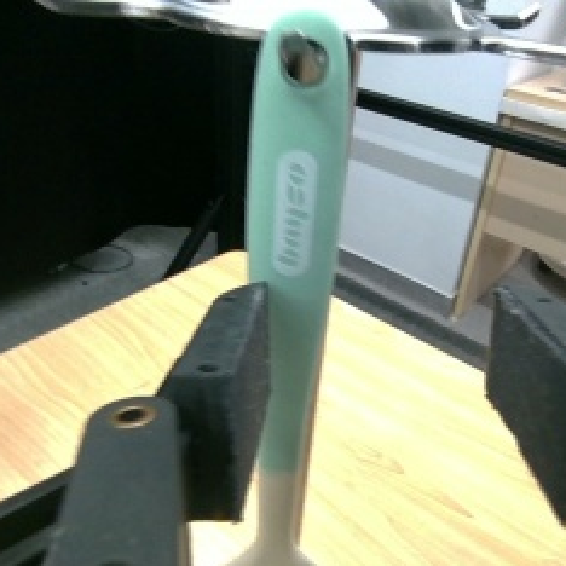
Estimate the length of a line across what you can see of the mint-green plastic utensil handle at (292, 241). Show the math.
Actual size ≈ 2.0 cm
Opposite edges: (248, 238), (335, 244)
Size in the image = √((335 - 248)² + (244 - 238)²) = 87 px
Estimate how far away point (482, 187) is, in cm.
150.6
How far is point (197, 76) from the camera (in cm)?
181.5
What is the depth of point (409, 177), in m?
1.637
